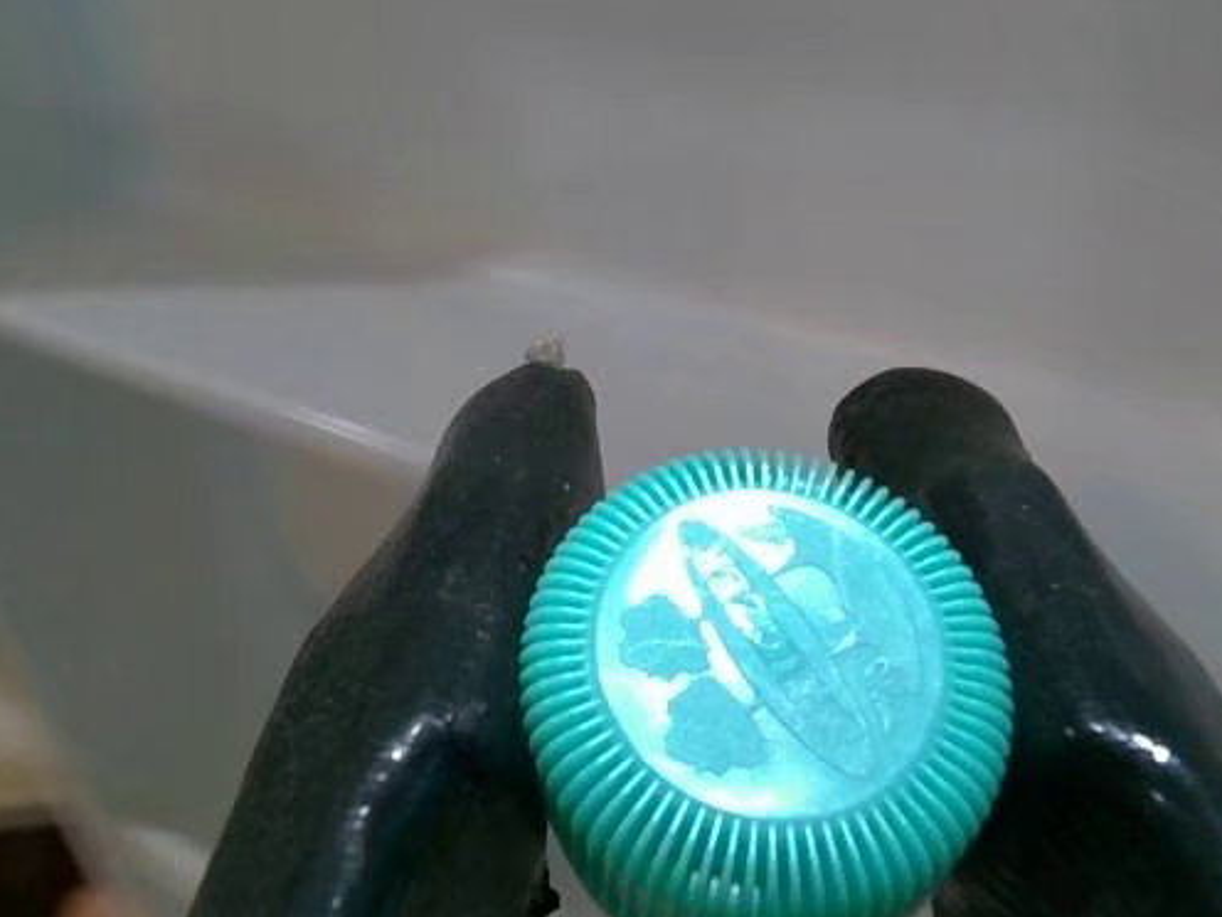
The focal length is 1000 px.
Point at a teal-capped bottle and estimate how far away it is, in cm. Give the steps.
Location: (767, 693)
Endpoints: (523, 705), (1011, 705)
Span in pixels = 1011 - 523 = 488 px
Physical span ≈ 3.0 cm
Depth = focal length * physical span / span in pixels = 1000 * 3.0 / 488 = 6.1 cm
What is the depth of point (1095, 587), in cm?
6.5
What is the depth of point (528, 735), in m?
0.061
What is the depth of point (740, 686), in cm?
6.1
